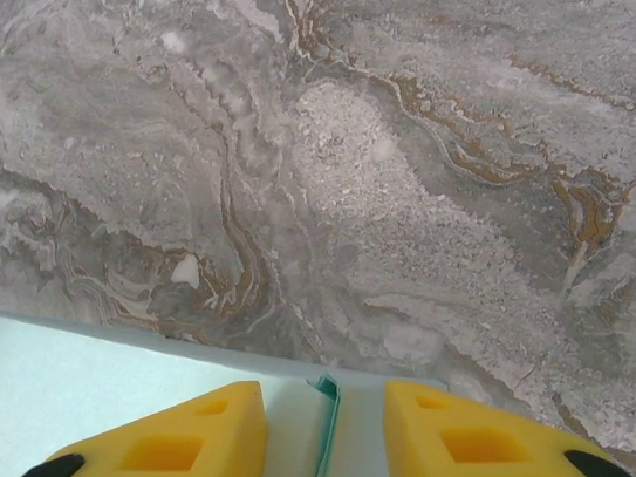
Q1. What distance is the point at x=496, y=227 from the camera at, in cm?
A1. Measured from the camera, the point at x=496, y=227 is 18.7 cm away.

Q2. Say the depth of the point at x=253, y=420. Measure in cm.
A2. The distance between the lens and the point at x=253, y=420 is 8.5 cm.

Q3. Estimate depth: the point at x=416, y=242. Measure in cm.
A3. The point at x=416, y=242 lies at roughly 20.2 cm from the camera.

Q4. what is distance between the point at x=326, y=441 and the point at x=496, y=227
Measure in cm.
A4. In the real scene, the point at x=326, y=441 and the point at x=496, y=227 are separated by 12.8 cm, point to point.

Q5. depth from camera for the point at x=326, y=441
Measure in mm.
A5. The point at x=326, y=441 is at a depth of 92 mm.

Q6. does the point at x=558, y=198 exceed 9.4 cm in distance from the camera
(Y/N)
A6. Y

